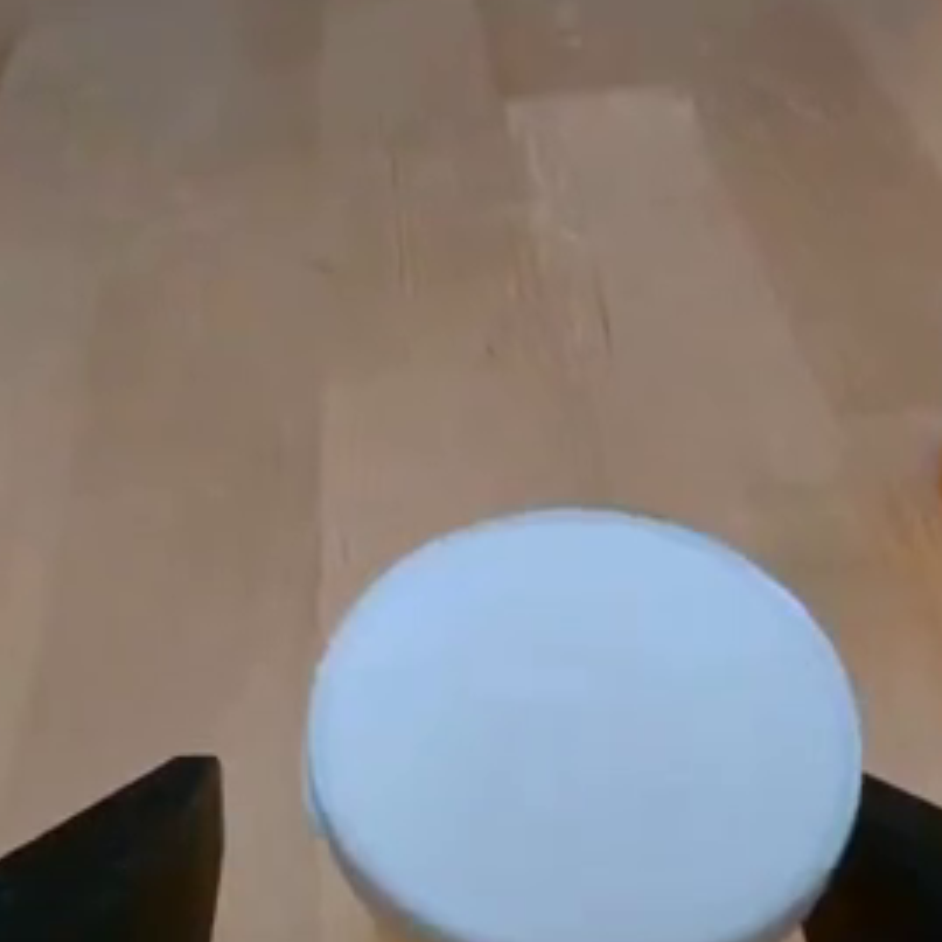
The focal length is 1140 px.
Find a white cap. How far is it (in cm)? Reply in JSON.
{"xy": [586, 744], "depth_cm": 8.4}
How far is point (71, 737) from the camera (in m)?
0.176
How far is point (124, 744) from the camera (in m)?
0.174
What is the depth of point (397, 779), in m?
0.083
